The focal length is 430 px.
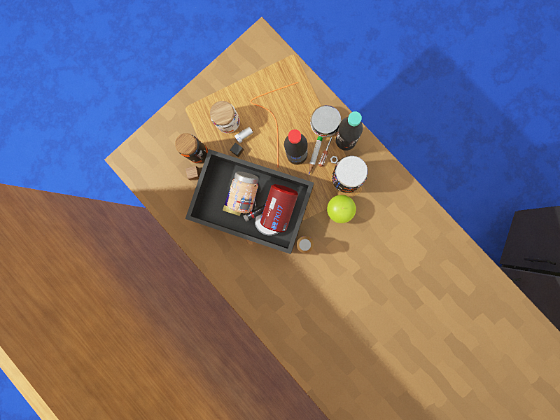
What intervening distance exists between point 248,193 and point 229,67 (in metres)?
0.409

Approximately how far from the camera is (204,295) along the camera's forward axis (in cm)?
167.7

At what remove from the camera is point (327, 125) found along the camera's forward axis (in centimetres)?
119.1

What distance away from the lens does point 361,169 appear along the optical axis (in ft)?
3.555

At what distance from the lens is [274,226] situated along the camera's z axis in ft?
3.635

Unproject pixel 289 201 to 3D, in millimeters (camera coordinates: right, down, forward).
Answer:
(24, -21, 1098)

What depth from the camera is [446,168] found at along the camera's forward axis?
2.024 metres

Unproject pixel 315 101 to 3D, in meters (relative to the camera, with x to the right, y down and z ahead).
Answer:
(0.101, -0.310, 1.233)

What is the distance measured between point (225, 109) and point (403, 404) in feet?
3.062

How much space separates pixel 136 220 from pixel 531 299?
1.472 m

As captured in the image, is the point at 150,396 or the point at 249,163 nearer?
the point at 150,396

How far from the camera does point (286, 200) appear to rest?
1.093 m

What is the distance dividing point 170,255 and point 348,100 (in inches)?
43.58

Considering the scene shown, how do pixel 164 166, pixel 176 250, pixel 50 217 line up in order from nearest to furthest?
pixel 50 217 → pixel 164 166 → pixel 176 250

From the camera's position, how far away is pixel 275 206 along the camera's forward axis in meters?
1.098

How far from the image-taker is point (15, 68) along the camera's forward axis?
2.192 m

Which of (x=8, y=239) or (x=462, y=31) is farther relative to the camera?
(x=462, y=31)
